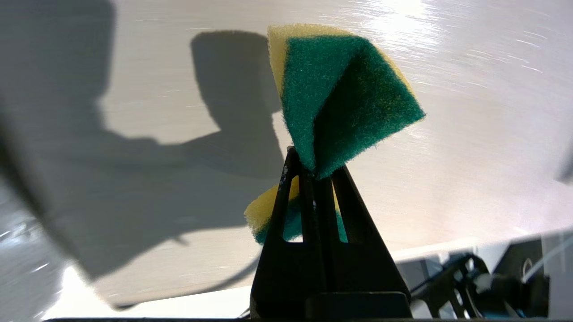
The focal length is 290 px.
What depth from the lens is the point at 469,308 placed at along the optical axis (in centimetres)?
58.3

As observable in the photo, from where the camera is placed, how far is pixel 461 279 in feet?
1.99
